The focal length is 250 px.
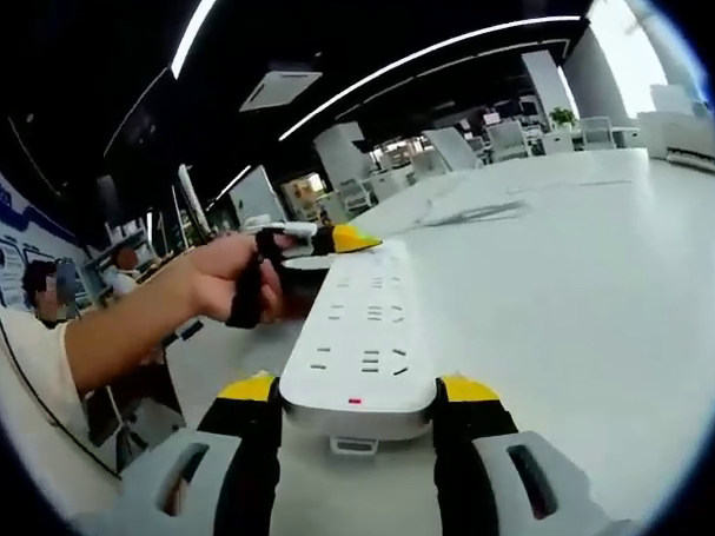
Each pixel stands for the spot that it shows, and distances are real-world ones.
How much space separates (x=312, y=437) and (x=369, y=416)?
2.47 inches

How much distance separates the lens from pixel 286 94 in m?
2.883

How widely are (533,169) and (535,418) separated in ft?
2.493

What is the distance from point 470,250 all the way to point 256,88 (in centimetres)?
333.1

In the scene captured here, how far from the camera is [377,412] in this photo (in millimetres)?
85

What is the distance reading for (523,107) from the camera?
3.717 meters

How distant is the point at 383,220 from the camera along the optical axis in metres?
0.580

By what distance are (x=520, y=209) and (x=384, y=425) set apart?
39.1 centimetres

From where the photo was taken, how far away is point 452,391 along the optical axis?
3.35 inches

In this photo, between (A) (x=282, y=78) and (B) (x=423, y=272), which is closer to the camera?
(B) (x=423, y=272)

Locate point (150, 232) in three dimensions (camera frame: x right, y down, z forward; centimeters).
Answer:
(-404.2, -68.8, 355.7)

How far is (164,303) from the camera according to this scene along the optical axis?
17.2cm

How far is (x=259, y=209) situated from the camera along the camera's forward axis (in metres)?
2.472

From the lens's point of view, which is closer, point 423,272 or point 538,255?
point 538,255

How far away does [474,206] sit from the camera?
0.429 meters

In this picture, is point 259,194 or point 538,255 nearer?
point 538,255

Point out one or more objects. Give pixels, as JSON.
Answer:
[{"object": "white table", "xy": [594, 288]}, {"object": "white power strip", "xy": [364, 335]}]

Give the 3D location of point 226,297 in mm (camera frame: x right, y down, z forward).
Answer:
(-121, 27, 207)
